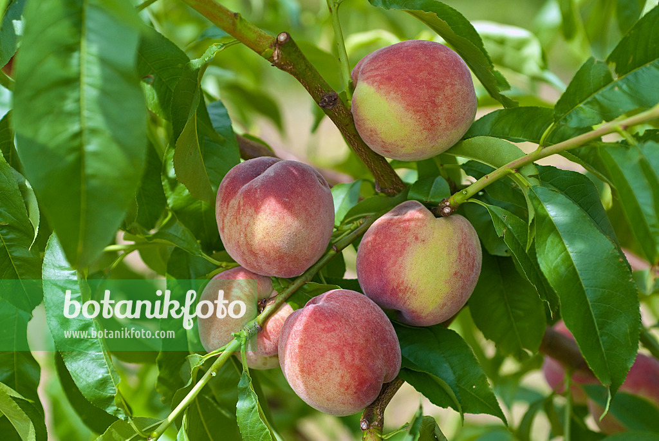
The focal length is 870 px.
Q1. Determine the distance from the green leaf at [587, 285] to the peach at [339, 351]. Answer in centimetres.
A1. The actual distance between the green leaf at [587, 285] and the peach at [339, 351] is close to 13.6 centimetres.

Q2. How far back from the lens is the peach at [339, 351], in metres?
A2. Relative to the camera, the peach at [339, 351] sits at a depth of 0.474 metres.

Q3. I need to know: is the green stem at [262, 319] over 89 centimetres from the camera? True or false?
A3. False.

